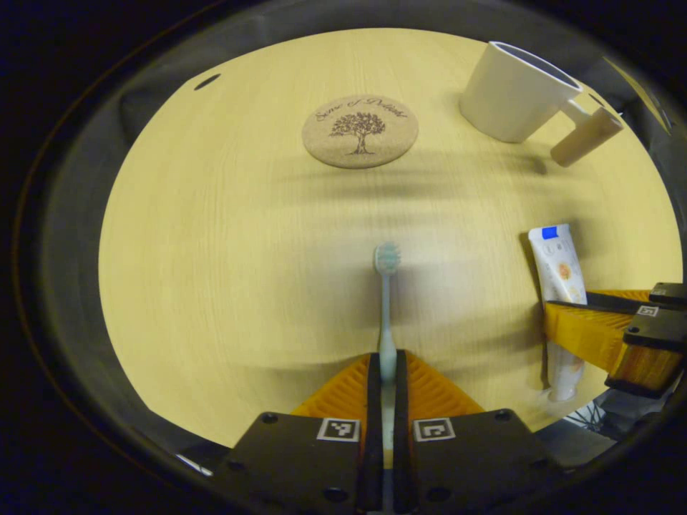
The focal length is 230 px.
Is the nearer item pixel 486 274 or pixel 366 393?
pixel 366 393

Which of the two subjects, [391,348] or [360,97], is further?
[360,97]

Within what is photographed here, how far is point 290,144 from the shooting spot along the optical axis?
0.527 feet

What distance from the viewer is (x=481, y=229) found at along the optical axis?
133mm

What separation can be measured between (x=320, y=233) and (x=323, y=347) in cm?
8.4

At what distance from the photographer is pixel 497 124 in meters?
0.12

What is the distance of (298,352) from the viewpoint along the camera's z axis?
0.14 meters

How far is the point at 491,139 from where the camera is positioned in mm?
139

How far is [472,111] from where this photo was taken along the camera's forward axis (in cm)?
13.1

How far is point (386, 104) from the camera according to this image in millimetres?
150

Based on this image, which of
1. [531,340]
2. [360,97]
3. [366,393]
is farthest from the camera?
[360,97]

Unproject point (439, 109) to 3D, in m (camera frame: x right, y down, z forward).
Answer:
(0.075, -0.150, 0.149)

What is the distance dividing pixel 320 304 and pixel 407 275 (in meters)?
0.06

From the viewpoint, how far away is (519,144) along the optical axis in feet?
0.44

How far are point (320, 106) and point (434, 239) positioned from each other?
0.17 metres

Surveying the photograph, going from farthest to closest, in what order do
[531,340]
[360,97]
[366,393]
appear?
[360,97], [531,340], [366,393]

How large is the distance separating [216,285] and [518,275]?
221mm

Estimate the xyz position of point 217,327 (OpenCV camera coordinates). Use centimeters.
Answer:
(-10.1, 5.9, 15.1)

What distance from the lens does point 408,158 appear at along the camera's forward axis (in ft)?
0.48

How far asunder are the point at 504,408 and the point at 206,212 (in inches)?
9.24

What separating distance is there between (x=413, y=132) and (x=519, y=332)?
0.19m

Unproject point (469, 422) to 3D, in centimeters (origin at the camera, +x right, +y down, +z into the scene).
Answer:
(4.1, 6.8, 5.1)
